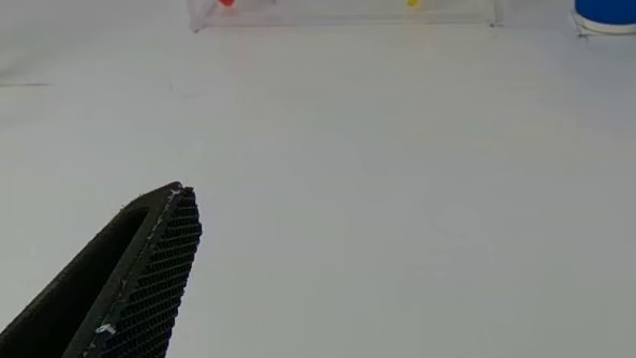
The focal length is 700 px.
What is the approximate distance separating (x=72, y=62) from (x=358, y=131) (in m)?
0.236

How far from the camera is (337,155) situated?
15.77 inches

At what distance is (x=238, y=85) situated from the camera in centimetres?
48.4

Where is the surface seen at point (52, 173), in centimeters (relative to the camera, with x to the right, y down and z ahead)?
(-14.7, -0.2, 41.4)

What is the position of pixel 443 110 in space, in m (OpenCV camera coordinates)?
(0.079, -0.042, 0.434)

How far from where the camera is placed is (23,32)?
1.945ft

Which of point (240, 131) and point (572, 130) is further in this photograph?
point (240, 131)

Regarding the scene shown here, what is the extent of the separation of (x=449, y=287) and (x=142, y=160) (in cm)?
20.2

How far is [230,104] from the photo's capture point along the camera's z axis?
0.462m

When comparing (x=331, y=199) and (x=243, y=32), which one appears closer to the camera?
(x=331, y=199)

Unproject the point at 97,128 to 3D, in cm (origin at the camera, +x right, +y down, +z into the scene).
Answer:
(-13.4, -3.0, 45.2)

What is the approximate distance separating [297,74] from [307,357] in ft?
0.834

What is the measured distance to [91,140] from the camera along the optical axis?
17.32 inches

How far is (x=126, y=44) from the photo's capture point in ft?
1.828

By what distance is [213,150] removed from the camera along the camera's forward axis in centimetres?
41.9

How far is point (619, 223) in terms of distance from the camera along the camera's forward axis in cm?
32.8

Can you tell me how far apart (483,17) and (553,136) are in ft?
0.585

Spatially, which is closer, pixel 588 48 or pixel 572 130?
pixel 572 130

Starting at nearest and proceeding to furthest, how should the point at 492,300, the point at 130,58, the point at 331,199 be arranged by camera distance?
1. the point at 492,300
2. the point at 331,199
3. the point at 130,58

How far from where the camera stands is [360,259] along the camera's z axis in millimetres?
326

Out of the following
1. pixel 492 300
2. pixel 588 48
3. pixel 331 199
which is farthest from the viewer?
pixel 588 48

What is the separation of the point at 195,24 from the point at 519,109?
271mm

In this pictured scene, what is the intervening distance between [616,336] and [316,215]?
0.156m
